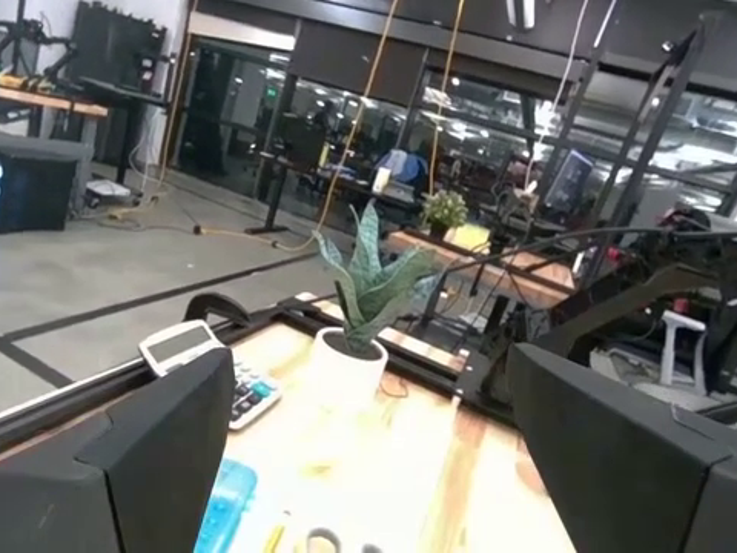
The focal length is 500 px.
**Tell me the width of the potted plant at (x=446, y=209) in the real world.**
Looks like 0.20 metres.

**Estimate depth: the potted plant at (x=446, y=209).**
Maybe 2.40 metres.

